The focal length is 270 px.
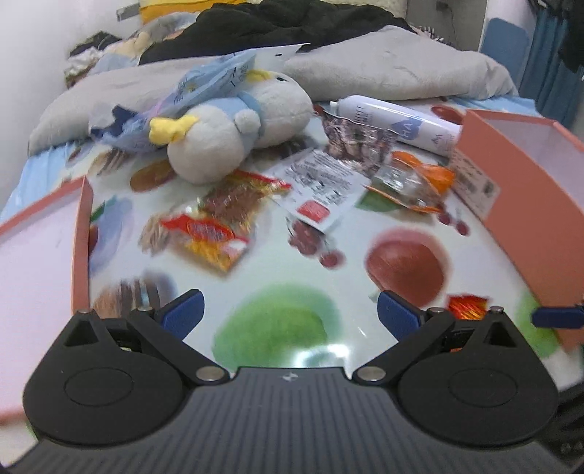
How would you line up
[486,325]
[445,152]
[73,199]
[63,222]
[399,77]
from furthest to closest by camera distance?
[399,77]
[445,152]
[73,199]
[63,222]
[486,325]

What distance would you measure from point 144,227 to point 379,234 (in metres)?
0.27

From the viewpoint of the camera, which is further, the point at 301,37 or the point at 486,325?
the point at 301,37

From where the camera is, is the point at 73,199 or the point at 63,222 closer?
the point at 63,222

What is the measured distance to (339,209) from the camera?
0.31m

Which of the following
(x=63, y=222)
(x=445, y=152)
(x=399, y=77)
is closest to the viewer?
(x=63, y=222)

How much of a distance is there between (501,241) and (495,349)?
285 millimetres

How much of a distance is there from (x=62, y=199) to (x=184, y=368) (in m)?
0.41

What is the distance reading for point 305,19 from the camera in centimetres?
61.4

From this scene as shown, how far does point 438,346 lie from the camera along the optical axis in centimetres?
7.5

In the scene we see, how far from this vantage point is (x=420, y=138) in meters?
0.38

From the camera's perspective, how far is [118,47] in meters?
0.82

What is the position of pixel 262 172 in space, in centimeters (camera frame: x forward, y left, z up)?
(34.6, 3.7, 7.3)

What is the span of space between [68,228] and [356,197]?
15.06 inches

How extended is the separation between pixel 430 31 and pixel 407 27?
0.86m

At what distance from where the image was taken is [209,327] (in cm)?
21.2

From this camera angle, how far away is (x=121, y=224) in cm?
29.1

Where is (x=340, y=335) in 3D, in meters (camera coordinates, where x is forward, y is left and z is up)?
(0.209, -0.040, -0.087)

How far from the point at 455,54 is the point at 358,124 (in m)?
0.59

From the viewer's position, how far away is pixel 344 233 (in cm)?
28.5

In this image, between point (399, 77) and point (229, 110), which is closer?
point (229, 110)

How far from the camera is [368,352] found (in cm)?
19.7

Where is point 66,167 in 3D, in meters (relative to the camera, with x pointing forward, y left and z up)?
(0.385, 0.438, 0.119)
